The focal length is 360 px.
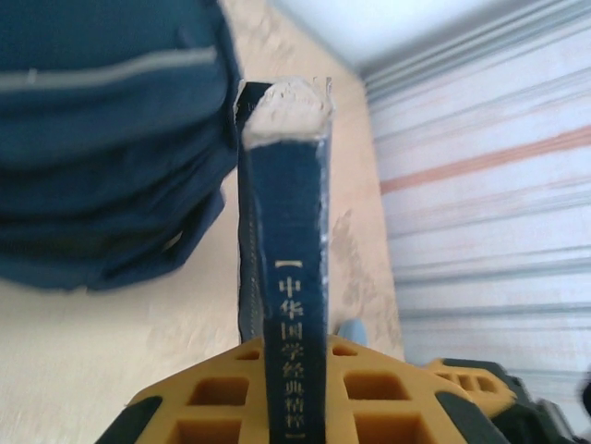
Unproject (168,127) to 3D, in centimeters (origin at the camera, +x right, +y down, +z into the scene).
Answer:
(-9.6, -7.2, 28.0)

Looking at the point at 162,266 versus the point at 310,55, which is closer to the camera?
the point at 162,266

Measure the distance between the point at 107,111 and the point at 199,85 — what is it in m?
0.094

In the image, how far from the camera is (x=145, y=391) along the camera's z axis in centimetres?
6.6

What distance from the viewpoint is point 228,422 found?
0.058m

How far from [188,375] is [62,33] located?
25.5 centimetres

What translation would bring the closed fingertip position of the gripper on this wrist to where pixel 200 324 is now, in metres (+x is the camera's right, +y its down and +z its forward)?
(-0.089, 0.067, 0.255)

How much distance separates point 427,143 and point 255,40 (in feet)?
1.516

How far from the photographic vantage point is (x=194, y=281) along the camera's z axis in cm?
35.2

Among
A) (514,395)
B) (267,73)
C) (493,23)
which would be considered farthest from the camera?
(493,23)

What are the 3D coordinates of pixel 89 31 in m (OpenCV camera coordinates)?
(-0.140, -0.129, 0.246)

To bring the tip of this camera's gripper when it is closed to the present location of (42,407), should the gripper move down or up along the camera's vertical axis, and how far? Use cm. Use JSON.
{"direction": "down", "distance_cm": 9.0}

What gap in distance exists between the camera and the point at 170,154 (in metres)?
0.285

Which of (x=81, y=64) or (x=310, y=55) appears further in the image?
(x=310, y=55)

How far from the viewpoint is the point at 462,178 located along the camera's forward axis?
748 mm

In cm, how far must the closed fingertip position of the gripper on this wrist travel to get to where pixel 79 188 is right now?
20.2

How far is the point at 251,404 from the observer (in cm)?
6.1

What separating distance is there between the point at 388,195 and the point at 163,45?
0.646m

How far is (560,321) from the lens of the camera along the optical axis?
63.0cm

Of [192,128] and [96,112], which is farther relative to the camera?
[192,128]

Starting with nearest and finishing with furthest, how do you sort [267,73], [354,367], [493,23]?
[354,367] < [267,73] < [493,23]

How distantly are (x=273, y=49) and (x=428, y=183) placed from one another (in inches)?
17.53

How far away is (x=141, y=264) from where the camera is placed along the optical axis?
263 millimetres

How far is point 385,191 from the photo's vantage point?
848mm

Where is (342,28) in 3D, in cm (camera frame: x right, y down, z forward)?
(10.4, -39.5, 73.9)

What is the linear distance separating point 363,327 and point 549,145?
19.34 inches

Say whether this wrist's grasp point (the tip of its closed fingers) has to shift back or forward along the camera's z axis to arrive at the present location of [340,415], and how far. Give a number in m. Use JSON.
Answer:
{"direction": "back", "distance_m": 0.036}
